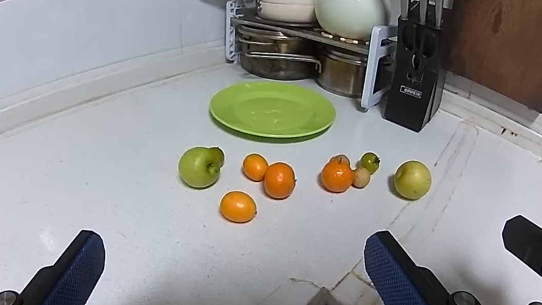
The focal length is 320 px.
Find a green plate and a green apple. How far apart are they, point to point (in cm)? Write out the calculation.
Green plate: at (253, 108), depth ≈ 57.9 cm
Green apple: at (199, 166), depth ≈ 36.5 cm
Gap in the image plane ≈ 11.8 cm
Depth gap = 57.9 - 36.5 = 21.4 cm
Straight-line distance = √(gap in the image plane² + depth gap²) = √(11.8² + 21.4²) = 24.4 cm
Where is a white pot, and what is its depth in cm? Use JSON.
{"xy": [350, 4], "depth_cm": 51.5}
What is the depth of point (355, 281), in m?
0.266
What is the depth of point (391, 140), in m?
0.495
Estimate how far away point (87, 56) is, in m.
0.589
